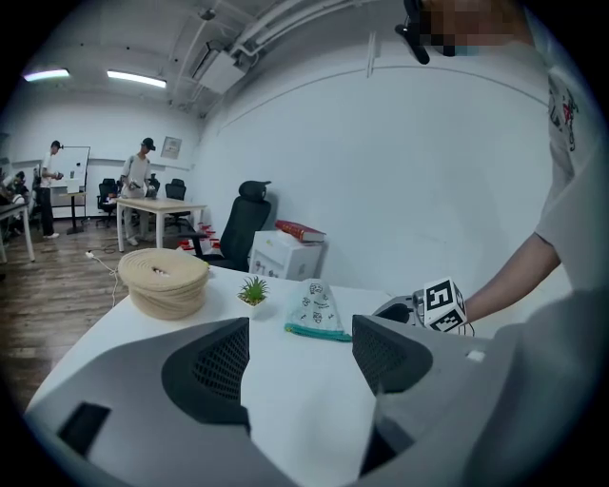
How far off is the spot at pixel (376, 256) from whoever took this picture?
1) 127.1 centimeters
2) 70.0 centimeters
2
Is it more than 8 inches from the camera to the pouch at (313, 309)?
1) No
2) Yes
2
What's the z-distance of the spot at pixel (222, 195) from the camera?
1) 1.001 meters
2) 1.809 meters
2
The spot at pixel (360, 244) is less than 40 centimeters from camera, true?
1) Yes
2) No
2
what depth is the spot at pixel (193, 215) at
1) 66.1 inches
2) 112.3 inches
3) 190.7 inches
2
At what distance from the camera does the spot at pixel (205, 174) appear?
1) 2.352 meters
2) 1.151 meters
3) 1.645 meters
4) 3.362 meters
1
